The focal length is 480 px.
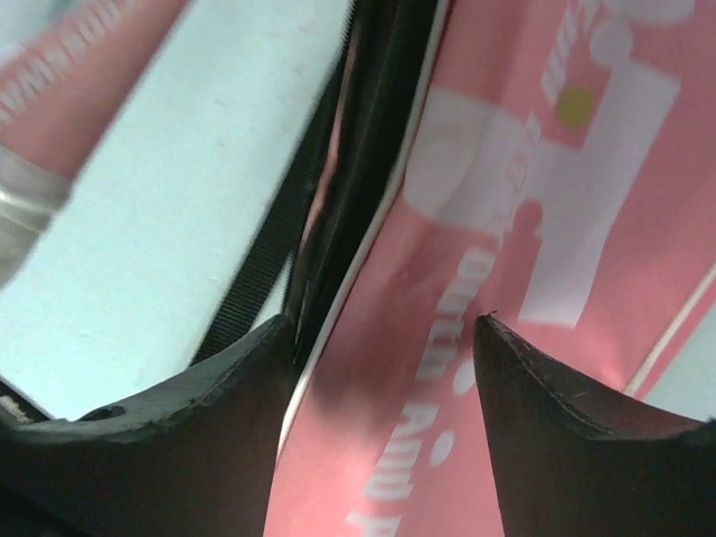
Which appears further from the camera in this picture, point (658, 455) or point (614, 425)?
point (614, 425)

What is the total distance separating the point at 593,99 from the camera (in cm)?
17.0

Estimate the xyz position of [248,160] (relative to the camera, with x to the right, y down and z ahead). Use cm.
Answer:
(-5.1, -5.0, 22.8)

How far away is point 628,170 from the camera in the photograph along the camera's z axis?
177 millimetres

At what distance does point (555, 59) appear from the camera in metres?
0.153

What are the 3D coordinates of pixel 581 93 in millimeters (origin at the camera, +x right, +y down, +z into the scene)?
(80, -63, 168)

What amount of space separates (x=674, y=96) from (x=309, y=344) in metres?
0.161

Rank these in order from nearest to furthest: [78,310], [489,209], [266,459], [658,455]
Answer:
[658,455] < [266,459] < [489,209] < [78,310]

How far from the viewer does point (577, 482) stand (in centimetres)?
6.4

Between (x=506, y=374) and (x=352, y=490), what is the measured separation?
0.290 ft

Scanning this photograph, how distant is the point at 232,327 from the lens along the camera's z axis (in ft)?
0.766

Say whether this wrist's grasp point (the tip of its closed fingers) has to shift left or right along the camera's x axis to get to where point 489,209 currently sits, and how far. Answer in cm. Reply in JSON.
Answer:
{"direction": "right", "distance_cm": 3.3}

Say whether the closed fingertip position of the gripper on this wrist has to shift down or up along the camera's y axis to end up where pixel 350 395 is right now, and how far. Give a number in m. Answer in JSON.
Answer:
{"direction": "down", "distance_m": 0.022}

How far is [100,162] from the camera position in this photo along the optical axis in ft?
0.810

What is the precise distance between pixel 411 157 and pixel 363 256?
1.20 inches

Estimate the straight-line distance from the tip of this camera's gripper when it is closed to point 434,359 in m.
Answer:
0.022

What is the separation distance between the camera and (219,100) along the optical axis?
23.0 centimetres

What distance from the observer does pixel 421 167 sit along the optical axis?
0.434 ft

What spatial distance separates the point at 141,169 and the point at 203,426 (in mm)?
198

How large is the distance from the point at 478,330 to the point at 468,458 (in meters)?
0.063

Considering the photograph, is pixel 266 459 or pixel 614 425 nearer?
pixel 614 425

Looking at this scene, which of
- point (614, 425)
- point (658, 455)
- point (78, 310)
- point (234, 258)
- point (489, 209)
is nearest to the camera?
point (658, 455)

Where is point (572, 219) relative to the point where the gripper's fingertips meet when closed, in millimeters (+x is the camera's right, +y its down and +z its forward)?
(74, -37, 29)

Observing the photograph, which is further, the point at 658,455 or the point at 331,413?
the point at 331,413

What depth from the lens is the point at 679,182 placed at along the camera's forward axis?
6.96 inches

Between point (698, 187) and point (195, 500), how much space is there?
0.649 feet

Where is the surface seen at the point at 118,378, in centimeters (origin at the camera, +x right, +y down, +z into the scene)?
(-12.2, 5.6, 25.0)
